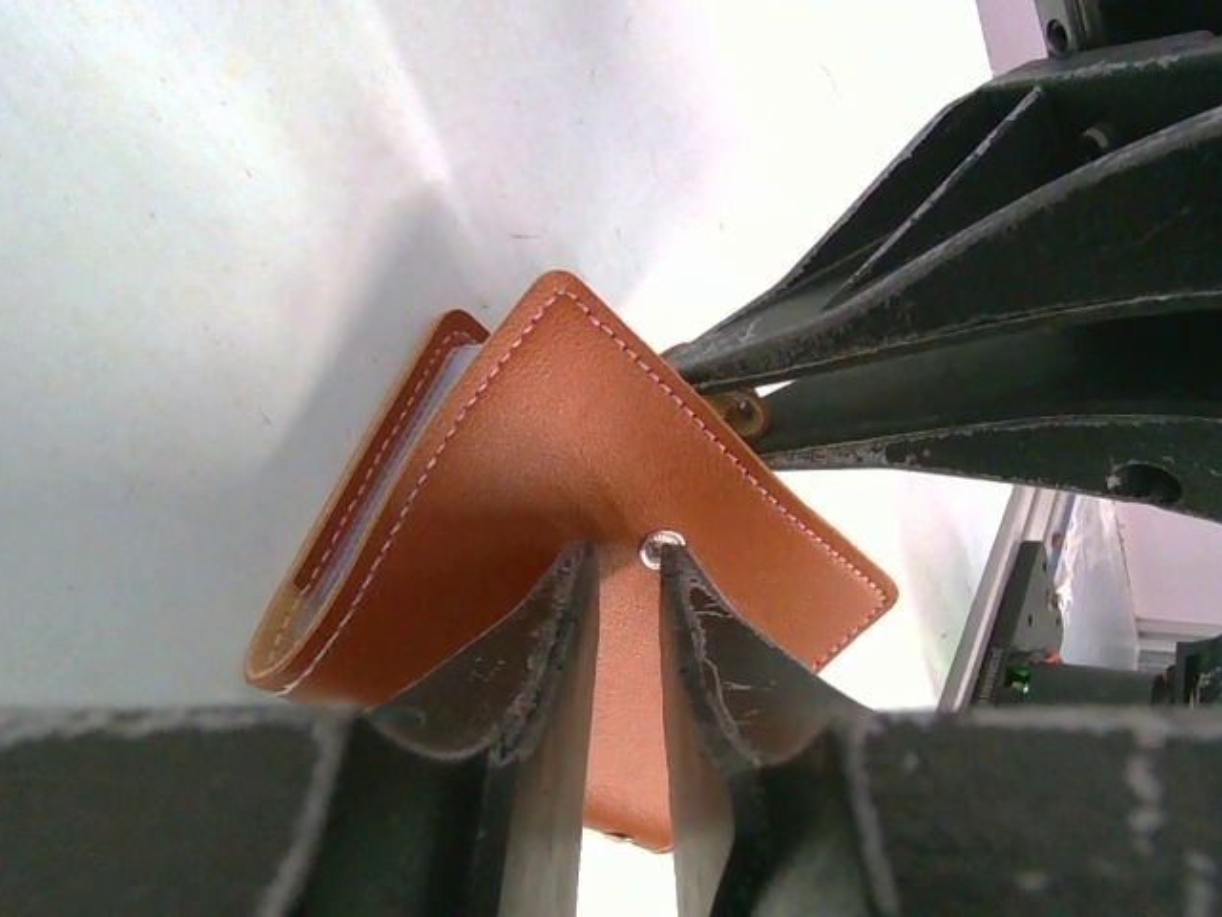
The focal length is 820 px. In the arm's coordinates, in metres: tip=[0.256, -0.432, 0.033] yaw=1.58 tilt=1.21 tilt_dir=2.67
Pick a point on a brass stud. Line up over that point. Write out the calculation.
Brass stud: at (745, 407)
Where the gripper would land: (623, 558)
Error right in the image ≈ 0.019 m
Error up in the image ≈ 0.029 m
Image right, in the arm's axes = (cos(yaw), sin(yaw)) = (cos(1.58), sin(1.58)) = (-0.009, 1.000)
Image up, in the arm's axes = (-sin(yaw), cos(yaw)) = (-1.000, -0.009)
Move = error right × image right + error up × image up = 0.019 × (-0.009, 1.000) + 0.029 × (-1.000, -0.009) = (-0.029, 0.019) m
Goal = tip + move = (0.256, -0.432) + (-0.029, 0.019) = (0.227, -0.413) m
Length of the move = √((-0.029)² + 0.019²) = 0.035 m
Lined up already (within 0.02 m)? 0.035 ≥ 0.02, so no
